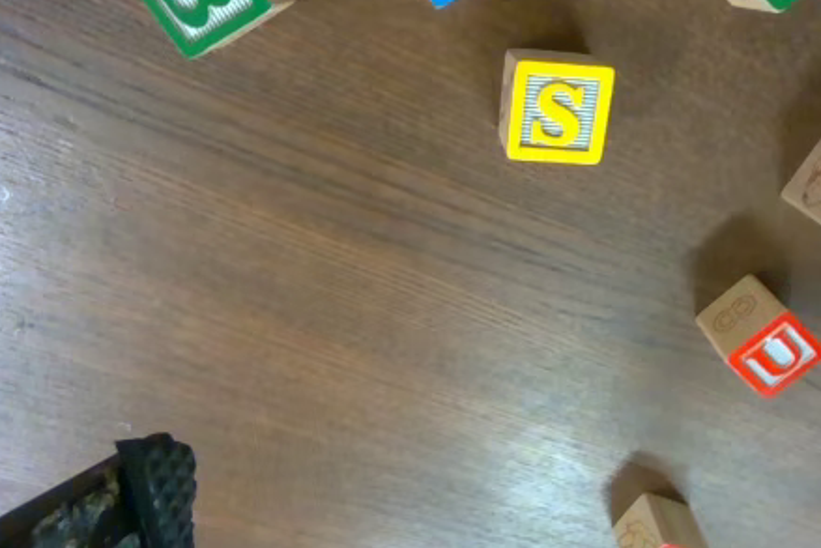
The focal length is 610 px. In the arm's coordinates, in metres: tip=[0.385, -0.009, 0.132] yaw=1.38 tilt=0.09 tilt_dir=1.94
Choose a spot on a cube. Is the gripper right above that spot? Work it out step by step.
Cube: at (556, 90)
Going straight down, the gripper lands at: (462, 188)
Error right in the image ≈ 0.028 m
Error up in the image ≈ 0.041 m
Image right, in the arm's axes = (cos(yaw), sin(yaw)) = (cos(1.38), sin(1.38)) = (0.190, 0.982)
Image up, in the arm's axes = (-sin(yaw), cos(yaw)) = (-0.982, 0.190)
Move = error right × image right + error up × image up = 0.028 × (0.190, 0.982) + 0.041 × (-0.982, 0.190) = (-0.035, 0.035) m
New position = tip + move = (0.385, -0.009) + (-0.035, 0.035) = (0.350, 0.026) m
Length of the move = √((-0.035)² + 0.035²) = 0.049 m
Lined up (within 0.02 m)? 0.049 ≥ 0.02, so no
